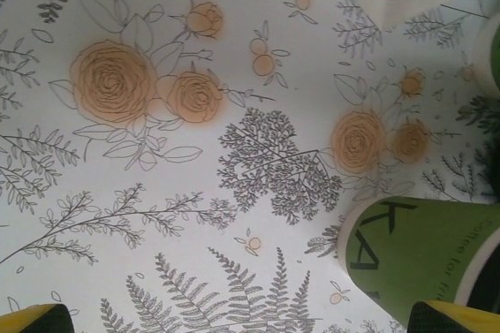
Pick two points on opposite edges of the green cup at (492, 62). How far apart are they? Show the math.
Physical size ≈ 5.2 cm
Endpoints: (492, 18), (492, 97)
Apparent size = 97 − 18 = 79 px
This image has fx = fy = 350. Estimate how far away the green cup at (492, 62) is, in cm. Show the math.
Distance from the camera = focal length × physical size / apparent size = 350 × 5.2 / 79 = 23.0 cm
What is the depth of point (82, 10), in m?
0.160
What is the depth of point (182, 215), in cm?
19.1
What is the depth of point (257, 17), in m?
0.186
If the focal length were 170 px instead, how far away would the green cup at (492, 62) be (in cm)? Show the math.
Distance from the camera = focal length × physical size / apparent size = 170 × 5.2 / 79 = 11.2 cm
